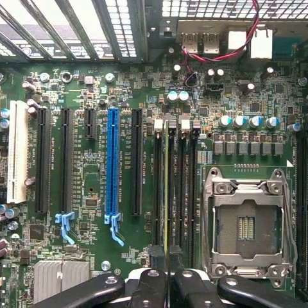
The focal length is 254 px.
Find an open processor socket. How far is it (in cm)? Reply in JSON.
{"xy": [246, 224], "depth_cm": 21.9}
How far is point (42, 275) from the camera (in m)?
0.213
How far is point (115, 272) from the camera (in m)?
0.222
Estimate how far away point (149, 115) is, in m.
0.226
